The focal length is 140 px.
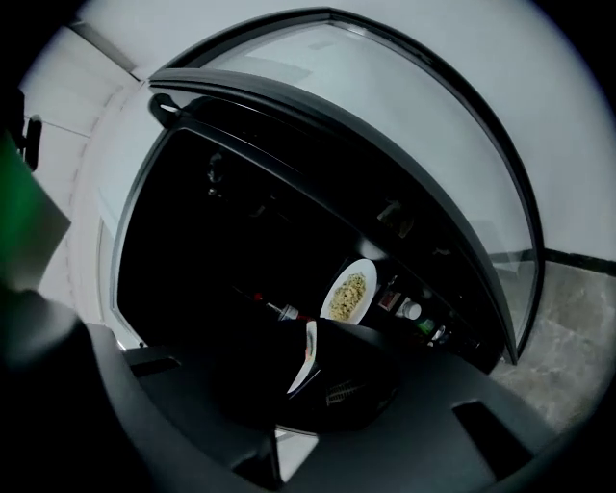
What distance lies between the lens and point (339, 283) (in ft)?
0.946

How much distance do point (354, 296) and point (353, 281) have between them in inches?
1.21

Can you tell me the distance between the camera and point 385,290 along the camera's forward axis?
184 mm

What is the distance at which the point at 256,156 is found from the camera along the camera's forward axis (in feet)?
0.406

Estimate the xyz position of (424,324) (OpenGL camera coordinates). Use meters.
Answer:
(0.377, -0.252, -0.367)

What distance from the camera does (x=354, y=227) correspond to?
0.131 m

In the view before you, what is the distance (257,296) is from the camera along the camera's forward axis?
0.408m

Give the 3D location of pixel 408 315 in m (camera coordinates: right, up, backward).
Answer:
(0.232, -0.160, -0.283)

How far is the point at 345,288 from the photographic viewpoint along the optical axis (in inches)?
10.21

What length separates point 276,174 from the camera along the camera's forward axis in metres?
0.127

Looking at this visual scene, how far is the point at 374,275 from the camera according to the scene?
0.204 meters

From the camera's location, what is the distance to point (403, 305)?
0.306 meters

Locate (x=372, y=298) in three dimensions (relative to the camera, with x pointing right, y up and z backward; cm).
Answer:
(8.9, -7.3, -18.7)

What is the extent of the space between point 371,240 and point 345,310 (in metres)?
0.142
